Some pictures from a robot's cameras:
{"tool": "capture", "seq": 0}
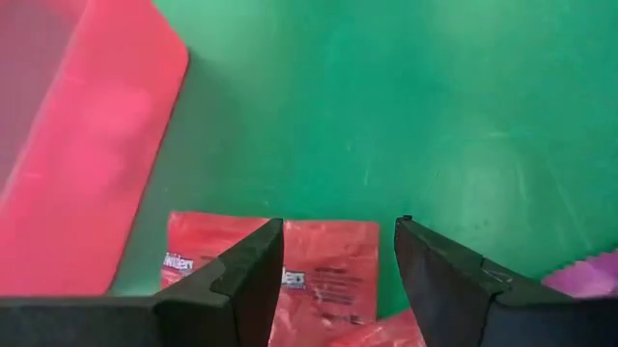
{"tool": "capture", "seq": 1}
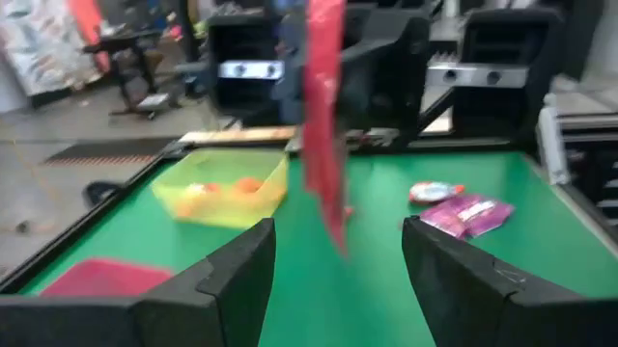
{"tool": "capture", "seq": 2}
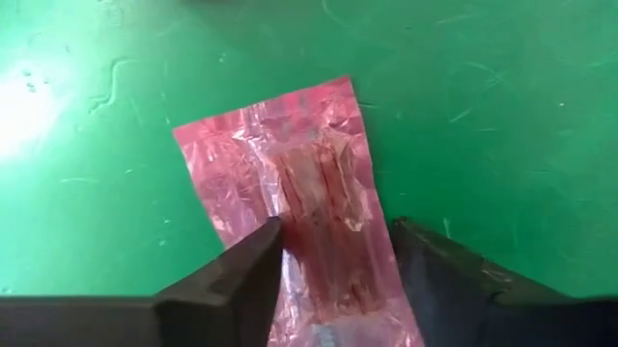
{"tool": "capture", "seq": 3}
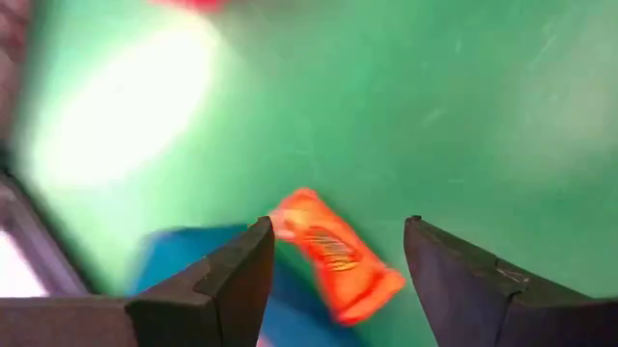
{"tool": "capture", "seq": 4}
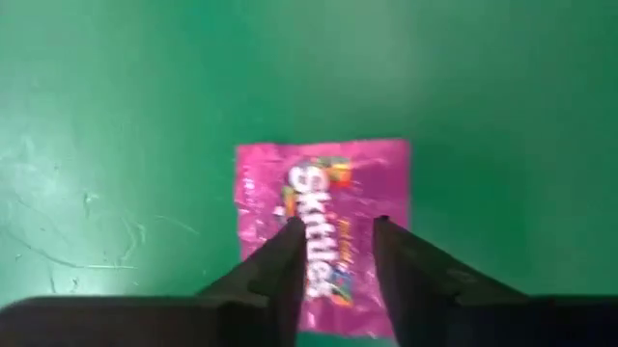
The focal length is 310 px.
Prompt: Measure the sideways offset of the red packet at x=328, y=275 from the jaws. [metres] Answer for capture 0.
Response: Left 0.003m

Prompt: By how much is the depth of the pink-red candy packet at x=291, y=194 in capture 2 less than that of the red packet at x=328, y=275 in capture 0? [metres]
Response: 0.032m

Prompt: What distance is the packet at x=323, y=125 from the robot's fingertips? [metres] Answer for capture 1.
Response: 0.037m

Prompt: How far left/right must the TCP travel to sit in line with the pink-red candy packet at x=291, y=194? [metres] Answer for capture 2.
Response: Left 0.017m

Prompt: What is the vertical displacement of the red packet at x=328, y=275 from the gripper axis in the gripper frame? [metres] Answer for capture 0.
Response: Down 0.030m

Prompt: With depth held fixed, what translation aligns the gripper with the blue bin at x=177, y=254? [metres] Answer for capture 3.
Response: Left 0.086m and down 0.045m

